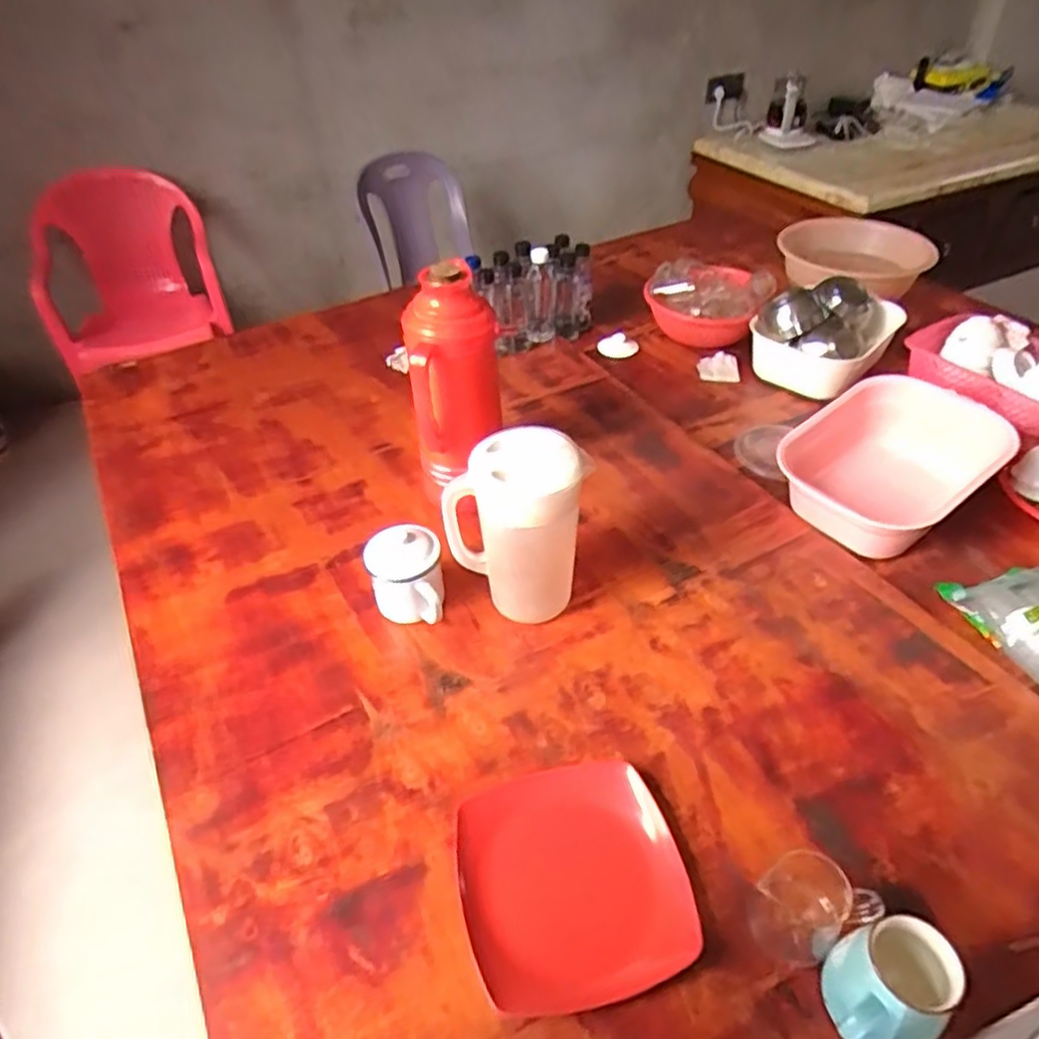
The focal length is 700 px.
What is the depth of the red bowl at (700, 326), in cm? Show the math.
Opposite edges: (650, 311), (752, 312)
Physical size: about 21.6 cm
Size in pixels = sqrt((752 - 650)^2 + (312 - 311)^2) = 102 px
Depth = focal length * physical size / size in pixels = 700 * 21.6 / 102 = 148.2 cm
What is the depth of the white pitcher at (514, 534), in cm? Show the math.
Opposite edges: (522, 425), (522, 623)
Physical size: about 24.3 cm
Size in pixels = 623 - 425 = 198 px
Depth = focal length * physical size / size in pixels = 700 * 24.3 / 198 = 85.9 cm
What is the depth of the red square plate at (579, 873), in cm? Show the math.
Opposite edges: (538, 772), (600, 1008)
Physical size: about 23.1 cm
Size in pixels = sqrt((600 - 538)^2 + (1008 - 772)^2) = 244 px
Depth = focal length * physical size / size in pixels = 700 * 23.1 / 244 = 66.3 cm
